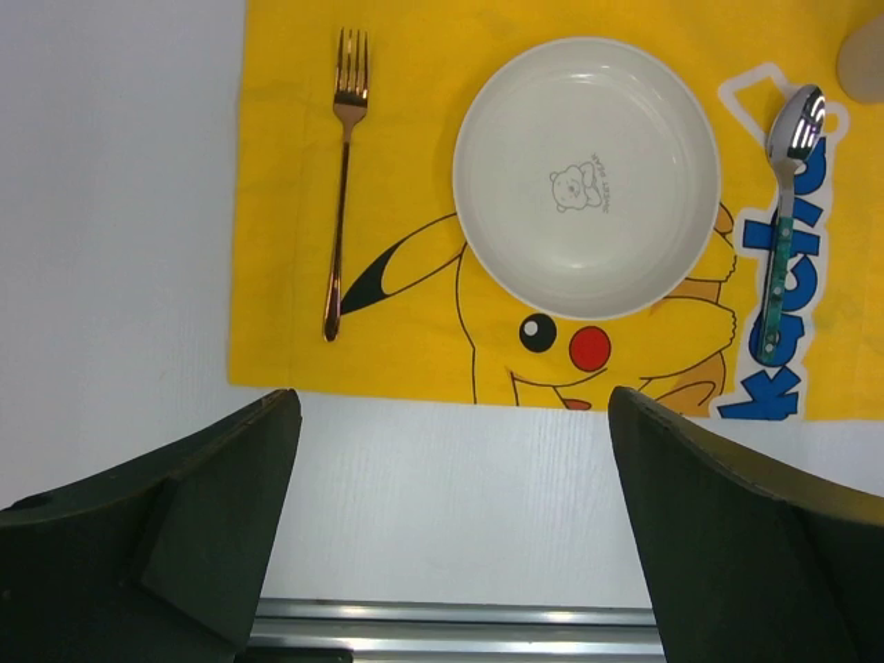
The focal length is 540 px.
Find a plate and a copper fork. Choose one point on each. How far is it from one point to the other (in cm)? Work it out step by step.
Plate: pixel (587, 177), depth: about 40.6 cm
Copper fork: pixel (351, 108), depth: about 37.8 cm
Offset in the image plane: about 17.8 cm
Depth offset = 40.6 - 37.8 = 2.8 cm
Distance = sqrt(offset in the image plane^2 + depth offset^2) = sqrt(17.8^2 + 2.8^2) = 18.0 cm
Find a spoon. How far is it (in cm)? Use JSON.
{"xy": [785, 221], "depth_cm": 42.2}
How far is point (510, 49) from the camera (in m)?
0.390
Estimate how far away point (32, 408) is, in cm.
37.0
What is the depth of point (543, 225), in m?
0.405
